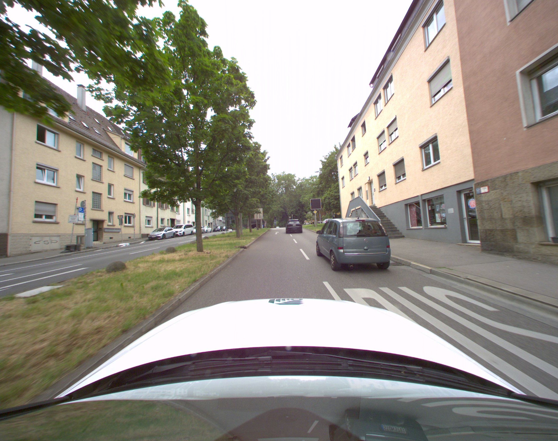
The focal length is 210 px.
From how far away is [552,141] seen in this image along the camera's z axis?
16.2ft

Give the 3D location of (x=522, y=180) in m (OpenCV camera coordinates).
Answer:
(6.38, -1.02, 5.56)

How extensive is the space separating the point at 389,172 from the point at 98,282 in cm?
1586

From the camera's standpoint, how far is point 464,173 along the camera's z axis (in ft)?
27.2

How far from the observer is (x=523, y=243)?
5616 millimetres

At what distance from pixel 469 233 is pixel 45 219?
90.6 feet

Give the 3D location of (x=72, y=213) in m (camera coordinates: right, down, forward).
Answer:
(-18.68, -0.50, 18.52)

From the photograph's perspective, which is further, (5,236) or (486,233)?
(5,236)

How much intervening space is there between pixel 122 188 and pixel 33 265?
17.3 meters

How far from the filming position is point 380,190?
16313 millimetres

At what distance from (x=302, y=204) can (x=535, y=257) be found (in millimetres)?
64022

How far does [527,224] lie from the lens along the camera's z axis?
5.51 m

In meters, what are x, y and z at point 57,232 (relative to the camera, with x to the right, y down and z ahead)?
(-18.63, 1.10, 17.25)

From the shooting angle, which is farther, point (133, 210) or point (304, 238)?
point (133, 210)

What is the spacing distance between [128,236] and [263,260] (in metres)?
24.6

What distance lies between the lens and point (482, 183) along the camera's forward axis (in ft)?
21.8

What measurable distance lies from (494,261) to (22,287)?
1270 cm

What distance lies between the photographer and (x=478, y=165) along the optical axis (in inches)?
269

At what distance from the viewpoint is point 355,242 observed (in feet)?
18.0

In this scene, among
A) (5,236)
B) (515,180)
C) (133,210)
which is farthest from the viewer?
(133,210)

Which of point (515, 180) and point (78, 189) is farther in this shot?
point (78, 189)

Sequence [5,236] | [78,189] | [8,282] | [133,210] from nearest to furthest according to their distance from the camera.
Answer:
1. [8,282]
2. [5,236]
3. [78,189]
4. [133,210]

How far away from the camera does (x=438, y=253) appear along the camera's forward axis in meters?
7.39
